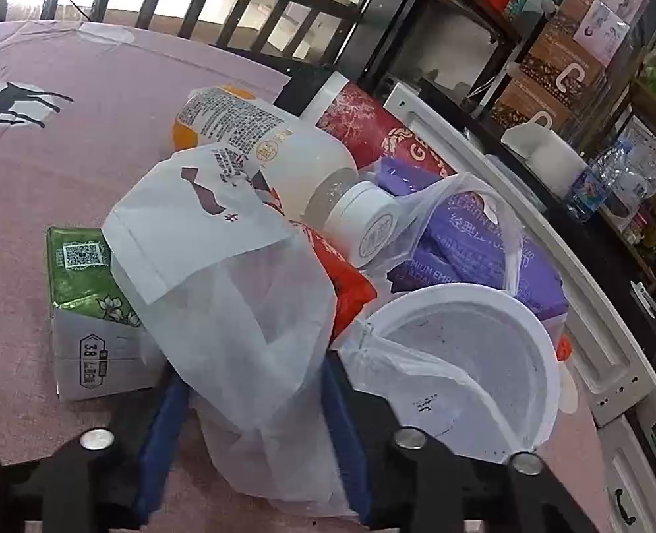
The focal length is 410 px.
Give a pixel on a white bowl, and its distance along the optical axis in cm. Not visible? Then just say "unknown".
(485, 364), 14.4 centimeters
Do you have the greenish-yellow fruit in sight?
no
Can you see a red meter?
no
What depth does the camera see the surface at (280, 261) at?
The depth is 10.9 centimeters.
Does the photo show a green carton?
yes
What's the distance from my viewpoint to the white bottle? Not visible? Then just say "unknown".
18.6 centimeters.
Point to the purple packet. Not visible? Then just say "unknown".
(471, 252)
Where along the depth axis is the surface at (407, 487), counting from the camera?
About 7.0 centimeters from the camera.
